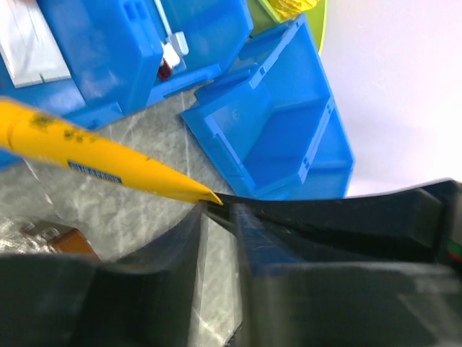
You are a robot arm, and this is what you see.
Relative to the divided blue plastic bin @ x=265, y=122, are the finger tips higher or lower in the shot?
In the shot, the finger tips appear lower than the divided blue plastic bin @ x=265, y=122.
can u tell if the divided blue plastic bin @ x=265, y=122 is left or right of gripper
From what I can see, right.
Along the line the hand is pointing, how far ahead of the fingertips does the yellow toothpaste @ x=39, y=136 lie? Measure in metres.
Still 0.033 m.
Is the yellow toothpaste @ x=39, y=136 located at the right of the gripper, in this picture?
no
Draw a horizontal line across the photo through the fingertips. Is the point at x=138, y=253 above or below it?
In the photo, the point at x=138, y=253 is below the fingertips.
